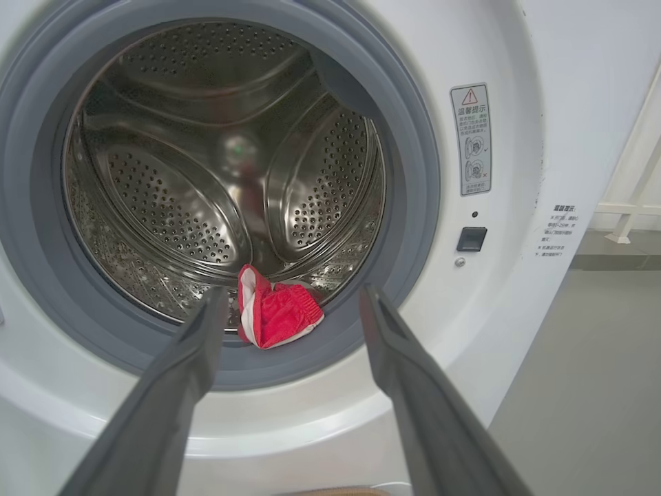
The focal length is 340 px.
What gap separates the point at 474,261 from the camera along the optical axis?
312 millimetres

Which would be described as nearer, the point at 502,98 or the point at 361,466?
the point at 502,98

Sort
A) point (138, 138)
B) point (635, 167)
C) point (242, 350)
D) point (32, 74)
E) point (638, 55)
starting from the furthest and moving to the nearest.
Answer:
1. point (635, 167)
2. point (138, 138)
3. point (242, 350)
4. point (638, 55)
5. point (32, 74)

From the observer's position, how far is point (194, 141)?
54.7 cm

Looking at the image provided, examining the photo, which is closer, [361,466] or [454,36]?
[454,36]

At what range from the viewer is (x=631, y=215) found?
144.9 centimetres

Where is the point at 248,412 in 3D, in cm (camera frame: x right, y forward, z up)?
(-8.7, 33.9, -17.6)

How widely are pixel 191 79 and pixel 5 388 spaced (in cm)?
45.9

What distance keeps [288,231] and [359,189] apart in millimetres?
149

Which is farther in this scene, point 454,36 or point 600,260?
point 600,260

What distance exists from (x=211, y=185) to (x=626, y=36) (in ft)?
1.771

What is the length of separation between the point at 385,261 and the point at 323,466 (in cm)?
26.1

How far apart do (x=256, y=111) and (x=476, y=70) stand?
0.376 metres

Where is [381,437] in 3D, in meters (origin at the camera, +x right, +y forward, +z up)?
(0.058, 0.374, -0.216)

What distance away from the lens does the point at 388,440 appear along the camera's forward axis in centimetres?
38.1

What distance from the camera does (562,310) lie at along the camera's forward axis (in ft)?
3.790

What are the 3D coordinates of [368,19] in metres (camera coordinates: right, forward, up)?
(0.023, 0.212, 0.141)

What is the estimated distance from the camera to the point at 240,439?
13.61 inches

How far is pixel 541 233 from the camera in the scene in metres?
0.291

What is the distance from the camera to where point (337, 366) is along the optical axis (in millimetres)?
339

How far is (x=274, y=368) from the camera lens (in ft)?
1.050

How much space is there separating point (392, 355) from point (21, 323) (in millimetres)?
320

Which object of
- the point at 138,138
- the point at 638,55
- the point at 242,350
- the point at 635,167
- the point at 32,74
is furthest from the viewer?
the point at 635,167
